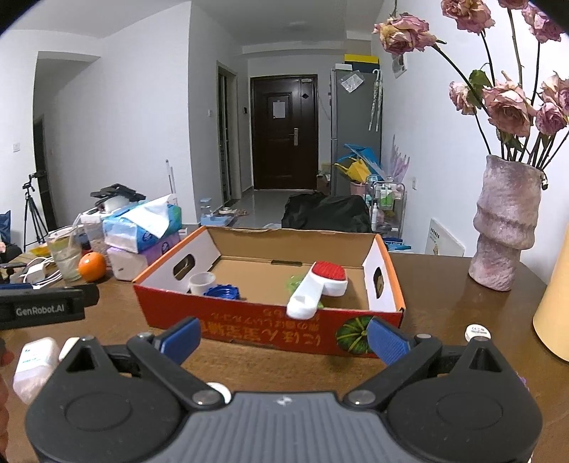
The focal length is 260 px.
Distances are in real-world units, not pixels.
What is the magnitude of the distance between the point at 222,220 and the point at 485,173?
270.2cm

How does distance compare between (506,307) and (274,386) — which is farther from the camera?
(506,307)

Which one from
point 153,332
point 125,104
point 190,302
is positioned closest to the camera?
point 190,302

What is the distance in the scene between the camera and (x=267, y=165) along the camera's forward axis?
4.534m

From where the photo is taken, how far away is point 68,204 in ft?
9.393

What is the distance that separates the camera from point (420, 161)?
4.811 feet

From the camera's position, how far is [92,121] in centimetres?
231.7

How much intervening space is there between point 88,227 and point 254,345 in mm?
456

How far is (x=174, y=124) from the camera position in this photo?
91.36 inches

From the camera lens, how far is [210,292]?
38.3 centimetres

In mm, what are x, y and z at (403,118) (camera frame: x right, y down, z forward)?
(928, -1094, 1735)

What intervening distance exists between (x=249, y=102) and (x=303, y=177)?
5.514 feet

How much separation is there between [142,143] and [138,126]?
0.697ft

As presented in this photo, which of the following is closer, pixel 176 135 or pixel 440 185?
pixel 440 185

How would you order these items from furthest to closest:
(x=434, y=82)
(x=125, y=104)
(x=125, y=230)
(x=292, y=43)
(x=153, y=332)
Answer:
1. (x=292, y=43)
2. (x=125, y=104)
3. (x=434, y=82)
4. (x=125, y=230)
5. (x=153, y=332)

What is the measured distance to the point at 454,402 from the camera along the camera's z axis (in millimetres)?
47

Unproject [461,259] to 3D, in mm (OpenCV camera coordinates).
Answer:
(399, 5, 506)

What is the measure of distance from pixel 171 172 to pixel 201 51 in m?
1.507

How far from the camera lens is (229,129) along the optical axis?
11.964 feet

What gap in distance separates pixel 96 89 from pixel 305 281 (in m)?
3.645

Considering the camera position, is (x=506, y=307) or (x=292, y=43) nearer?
(x=506, y=307)

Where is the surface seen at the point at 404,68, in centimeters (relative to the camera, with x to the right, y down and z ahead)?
(89.3, -141.1, 146.4)

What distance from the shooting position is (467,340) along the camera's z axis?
0.284m
